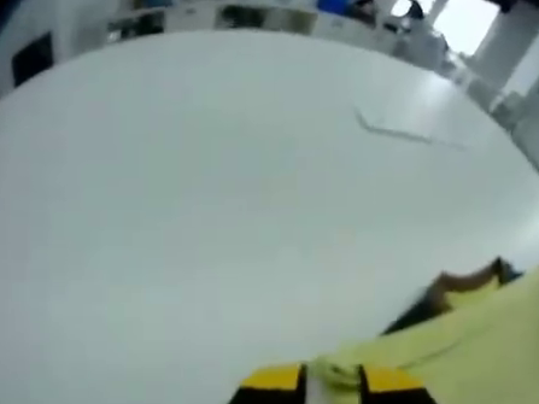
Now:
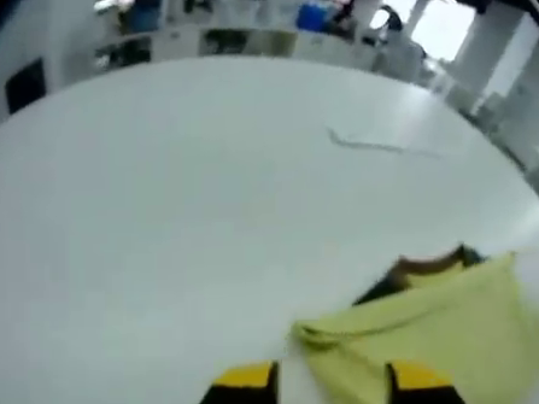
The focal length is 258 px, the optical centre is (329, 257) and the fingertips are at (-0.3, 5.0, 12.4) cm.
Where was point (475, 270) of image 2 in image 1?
[510, 287]
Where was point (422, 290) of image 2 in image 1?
[460, 309]
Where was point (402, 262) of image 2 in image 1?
[442, 277]
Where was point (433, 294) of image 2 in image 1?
[470, 314]
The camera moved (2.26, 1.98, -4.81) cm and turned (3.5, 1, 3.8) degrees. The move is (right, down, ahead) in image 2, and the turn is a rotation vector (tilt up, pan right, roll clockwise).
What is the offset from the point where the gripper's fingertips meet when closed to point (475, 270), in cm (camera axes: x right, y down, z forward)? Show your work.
In image 1: (510, 287)
Lens distortion: too large to triangulate
Estimated depth ≈ 30.2 cm
Right of the camera ≈ 19.4 cm
Down from the camera ≈ 1.8 cm
Offset = (right, down, depth) − fingertips = (19.4, 1.8, 30.2) − (-0.3, 5.0, 12.4) = (19.7, -3.2, 17.8) cm
Between the fingers? no
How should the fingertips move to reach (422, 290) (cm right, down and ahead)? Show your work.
In image 1: (460, 309)
Lens distortion: too large to triangulate
Estimated depth ≈ 25.8 cm
Right of the camera ≈ 9.8 cm
Down from the camera ≈ 3.5 cm
Offset = (right, down, depth) − fingertips = (9.8, 3.5, 25.8) − (-0.3, 5.0, 12.4) = (10.1, -1.5, 13.4) cm
Between the fingers? no
